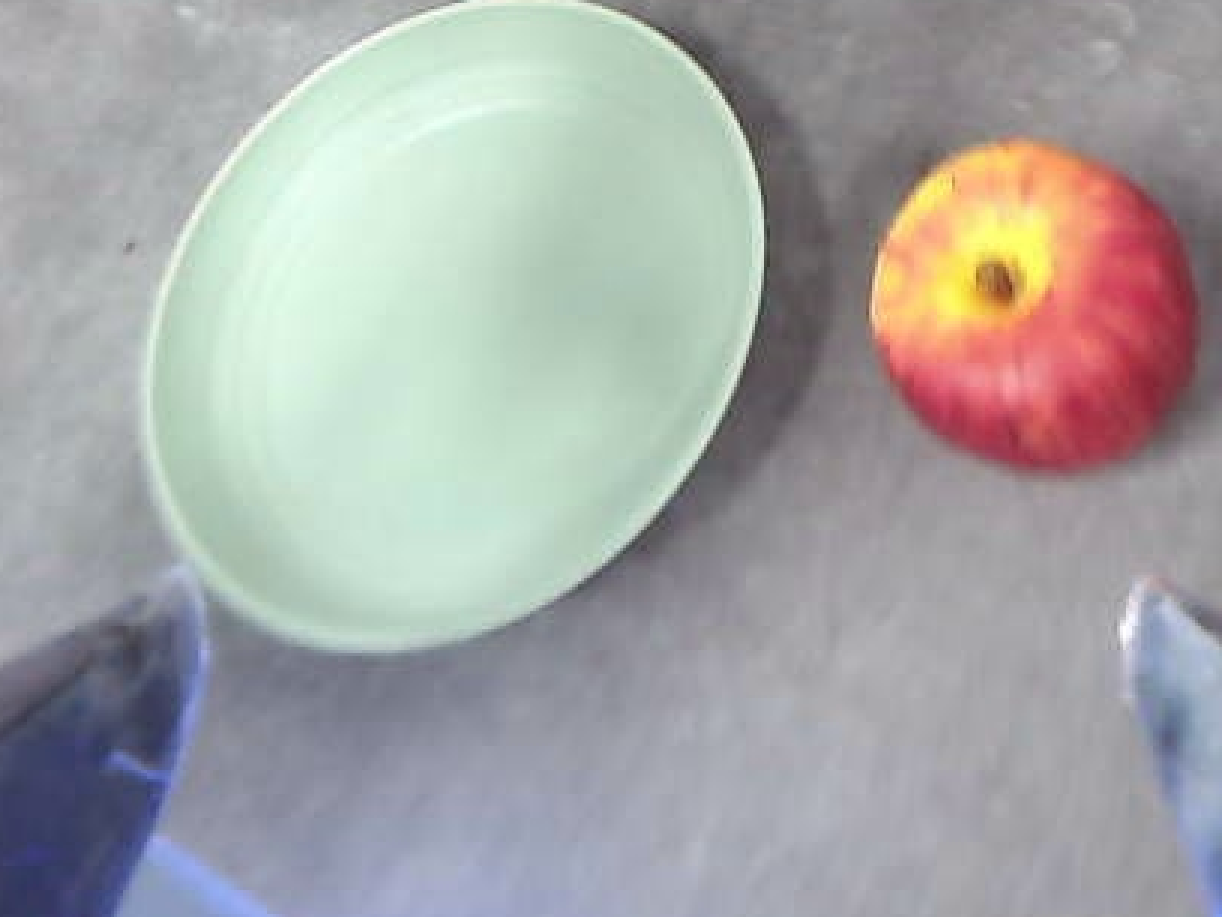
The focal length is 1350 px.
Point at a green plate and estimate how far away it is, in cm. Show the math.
Location: (453, 325)
Endpoints: (203, 574), (703, 73)
Apparent size = sqrt((703 - 203)^2 + (574 - 73)^2) = 708 px
Real size ≈ 20.2 cm
Distance = focal length * real size / apparent size = 1350 * 20.2 / 708 = 38.5 cm
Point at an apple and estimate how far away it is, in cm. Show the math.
Location: (1031, 295)
Endpoints: (881, 242), (1191, 371)
Apparent size = sqrt((1191 - 881)^2 + (371 - 242)^2) = 336 px
Real size ≈ 7.1 cm
Distance = focal length * real size / apparent size = 1350 * 7.1 / 336 = 28.5 cm
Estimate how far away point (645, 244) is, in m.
0.396
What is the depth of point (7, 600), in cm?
43.4
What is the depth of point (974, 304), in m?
0.289
